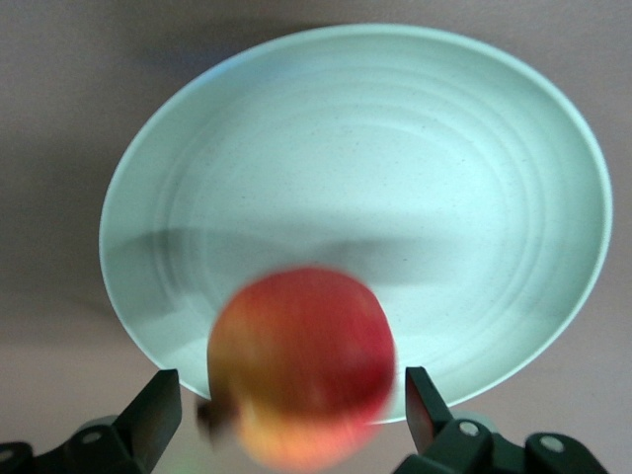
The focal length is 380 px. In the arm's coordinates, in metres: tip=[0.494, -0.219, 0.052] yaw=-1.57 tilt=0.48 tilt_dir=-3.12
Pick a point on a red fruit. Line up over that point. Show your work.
Red fruit: pixel (301, 350)
Where the gripper would land: (293, 377)
Offset right in the picture ≈ 0.004 m
Offset up in the picture ≈ 0.026 m
Picture right, in the arm's axes = (cos(yaw), sin(yaw)) = (cos(-1.57), sin(-1.57)) = (0.001, -1.000)
Picture up, in the arm's axes = (-sin(yaw), cos(yaw)) = (1.000, 0.001)
Move = offset right × picture right + offset up × picture up = 0.004 × (0.001, -1.000) + 0.026 × (1.000, 0.001) = (0.026, -0.004) m
Target = tip + move = (0.494, -0.219) + (0.026, -0.004) = (0.520, -0.223) m
Distance to move = √(0.026² + (-0.004)²) = 0.026 m
Lined up to begin with (within 0.02 m)? 0.026 ≥ 0.02, so no
